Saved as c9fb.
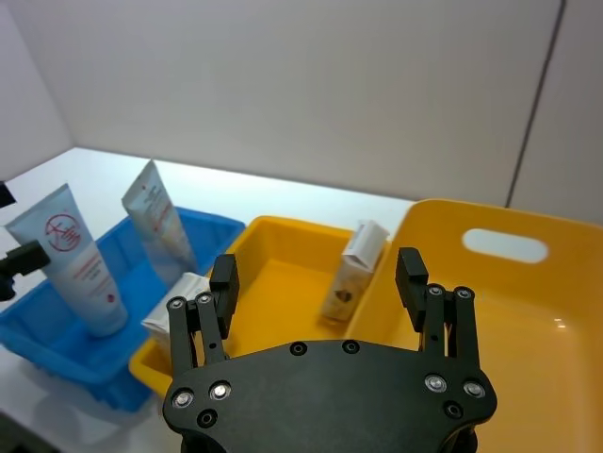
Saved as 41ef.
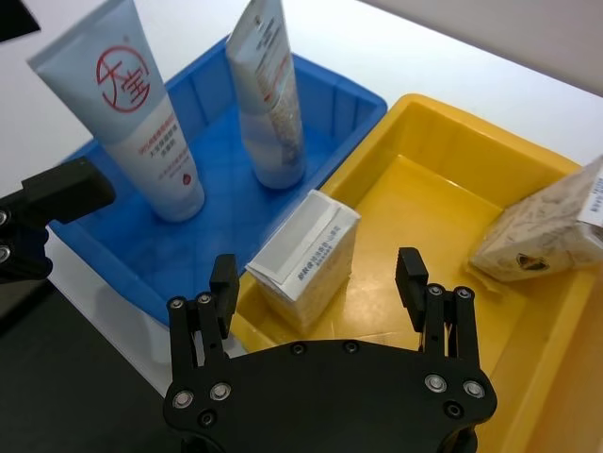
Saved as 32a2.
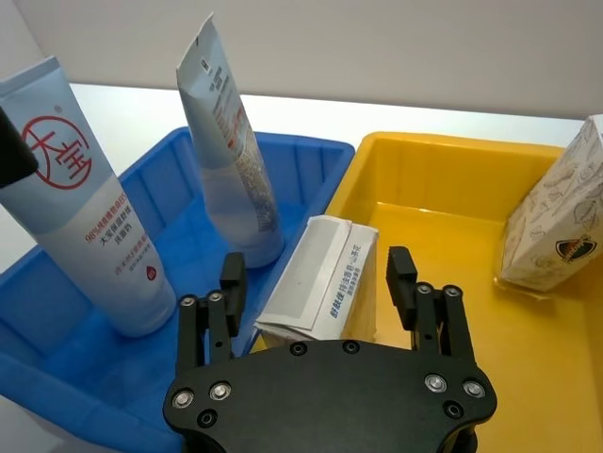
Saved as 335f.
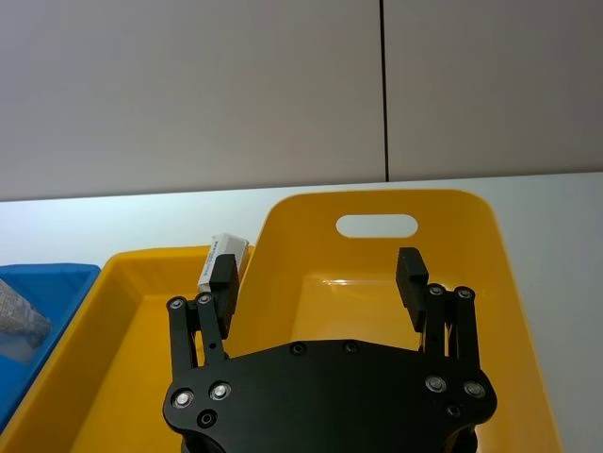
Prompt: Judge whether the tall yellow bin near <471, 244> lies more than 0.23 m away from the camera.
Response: yes

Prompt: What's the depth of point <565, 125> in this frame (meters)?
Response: Point <565, 125> sits about 0.44 m away.

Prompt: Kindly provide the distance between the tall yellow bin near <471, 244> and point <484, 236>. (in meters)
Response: Somewhere around 0.03 m.

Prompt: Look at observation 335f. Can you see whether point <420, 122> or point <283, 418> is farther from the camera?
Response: Point <420, 122>.

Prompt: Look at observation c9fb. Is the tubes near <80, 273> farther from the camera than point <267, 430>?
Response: yes

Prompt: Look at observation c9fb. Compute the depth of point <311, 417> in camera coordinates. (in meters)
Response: Close to 0.10 m.

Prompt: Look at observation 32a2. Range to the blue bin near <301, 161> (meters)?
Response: Depth: 0.32 m.

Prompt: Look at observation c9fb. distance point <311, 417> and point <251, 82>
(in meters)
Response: That's roughly 0.59 m.

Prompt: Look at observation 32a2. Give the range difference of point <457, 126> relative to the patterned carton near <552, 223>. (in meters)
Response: Just about 0.20 m.

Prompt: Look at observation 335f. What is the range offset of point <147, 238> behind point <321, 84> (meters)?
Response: by 0.08 m

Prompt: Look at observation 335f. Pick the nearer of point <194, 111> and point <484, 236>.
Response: Point <484, 236>, it seems.

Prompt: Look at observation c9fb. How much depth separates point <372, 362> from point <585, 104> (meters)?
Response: Point <585, 104> is 0.32 m farther back.

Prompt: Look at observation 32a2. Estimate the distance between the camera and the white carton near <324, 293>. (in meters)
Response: That's 0.14 m.

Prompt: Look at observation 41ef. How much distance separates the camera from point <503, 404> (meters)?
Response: 0.22 m or so.

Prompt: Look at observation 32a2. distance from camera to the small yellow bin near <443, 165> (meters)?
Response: 0.29 m or so.

